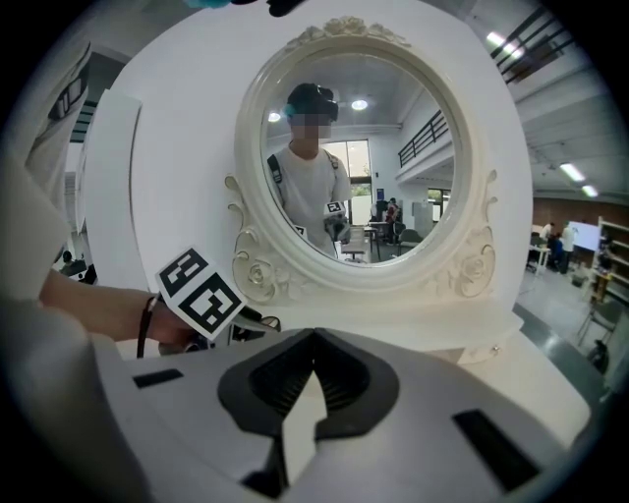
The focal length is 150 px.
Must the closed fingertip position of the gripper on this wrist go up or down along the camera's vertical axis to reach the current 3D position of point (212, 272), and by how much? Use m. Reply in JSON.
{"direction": "up", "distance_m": 0.034}

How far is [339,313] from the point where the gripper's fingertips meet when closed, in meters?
0.242

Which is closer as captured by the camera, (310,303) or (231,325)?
(231,325)

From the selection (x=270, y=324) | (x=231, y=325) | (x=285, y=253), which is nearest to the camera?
(x=231, y=325)

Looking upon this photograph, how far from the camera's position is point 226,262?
1.194 feet

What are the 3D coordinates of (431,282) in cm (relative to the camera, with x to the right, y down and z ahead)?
(26.1, 6.3, 28.0)

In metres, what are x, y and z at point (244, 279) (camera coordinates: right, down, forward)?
(-0.180, 0.063, 0.348)

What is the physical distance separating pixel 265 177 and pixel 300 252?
0.182 meters

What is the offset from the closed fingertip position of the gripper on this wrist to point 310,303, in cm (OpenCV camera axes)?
(-0.7, 6.3, 23.6)

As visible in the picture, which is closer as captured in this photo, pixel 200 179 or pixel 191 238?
pixel 200 179

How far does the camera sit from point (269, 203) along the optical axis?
0.960 feet

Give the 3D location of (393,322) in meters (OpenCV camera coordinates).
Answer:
(0.162, 0.142, 0.271)

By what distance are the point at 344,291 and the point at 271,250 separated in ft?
0.600

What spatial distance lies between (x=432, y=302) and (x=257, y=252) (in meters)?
0.431

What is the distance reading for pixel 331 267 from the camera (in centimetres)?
30.0

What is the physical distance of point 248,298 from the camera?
0.364 metres

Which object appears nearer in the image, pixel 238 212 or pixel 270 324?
pixel 270 324

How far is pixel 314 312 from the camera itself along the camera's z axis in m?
0.336

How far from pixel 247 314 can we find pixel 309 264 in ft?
0.512

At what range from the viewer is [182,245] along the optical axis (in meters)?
0.378

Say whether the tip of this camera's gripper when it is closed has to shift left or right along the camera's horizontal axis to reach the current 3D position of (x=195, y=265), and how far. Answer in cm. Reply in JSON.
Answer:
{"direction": "left", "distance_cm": 12.2}

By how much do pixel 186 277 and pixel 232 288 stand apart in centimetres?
5.1

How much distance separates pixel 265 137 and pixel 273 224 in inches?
8.21

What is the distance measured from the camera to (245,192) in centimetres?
28.2

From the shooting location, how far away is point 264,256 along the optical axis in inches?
12.79

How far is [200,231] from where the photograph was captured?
352mm

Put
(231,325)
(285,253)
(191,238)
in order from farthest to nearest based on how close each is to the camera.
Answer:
(191,238)
(285,253)
(231,325)
